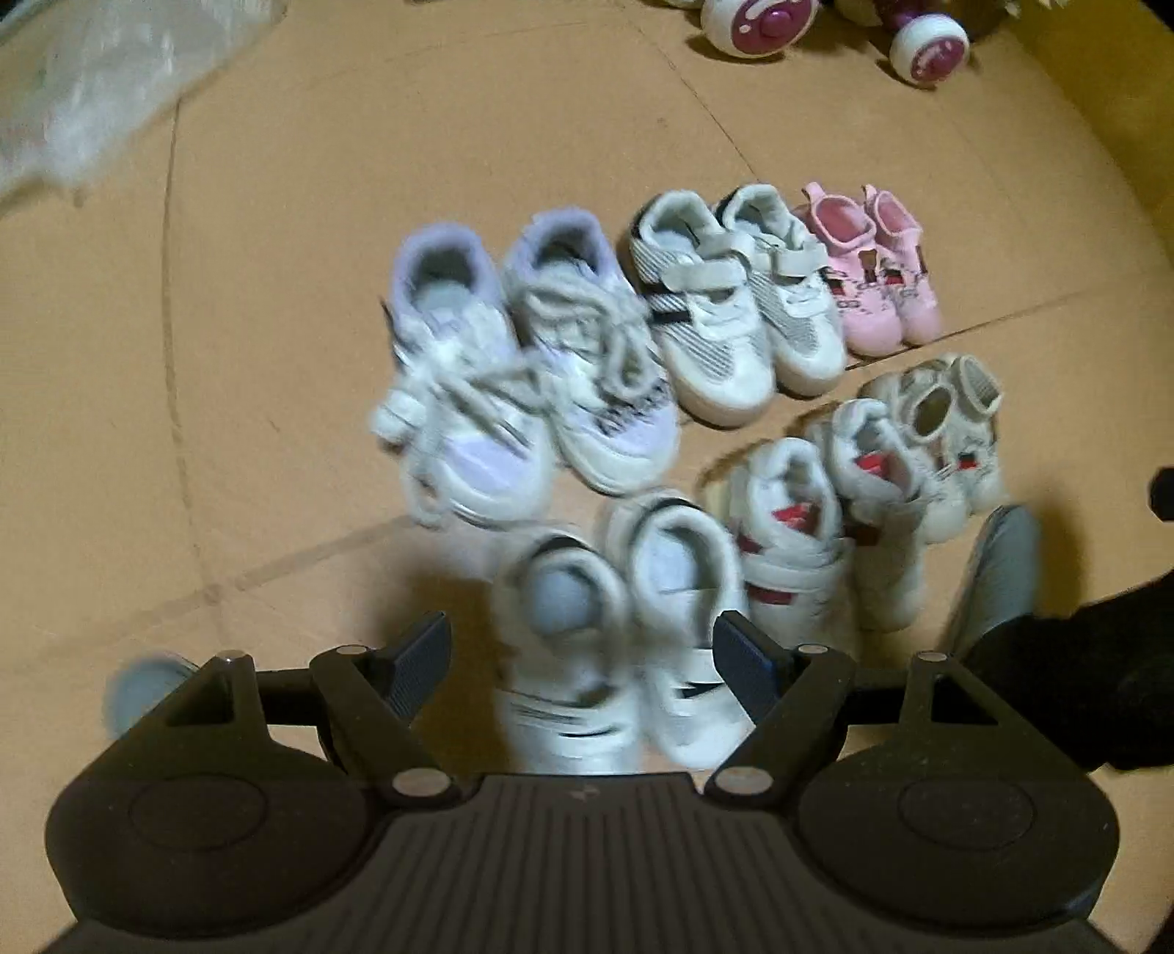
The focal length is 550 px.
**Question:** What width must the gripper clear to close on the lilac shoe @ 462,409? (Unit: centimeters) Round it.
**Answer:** Side to side, the width of the lilac shoe @ 462,409 is about 8cm.

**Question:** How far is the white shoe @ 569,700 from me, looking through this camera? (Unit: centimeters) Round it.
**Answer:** The depth of the white shoe @ 569,700 is 27cm.

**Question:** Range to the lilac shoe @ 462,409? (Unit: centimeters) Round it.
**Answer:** From the lens, the lilac shoe @ 462,409 is about 27cm away.

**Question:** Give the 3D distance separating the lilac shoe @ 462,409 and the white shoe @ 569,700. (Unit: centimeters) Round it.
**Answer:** From the lilac shoe @ 462,409 to the white shoe @ 569,700 it is 16cm.

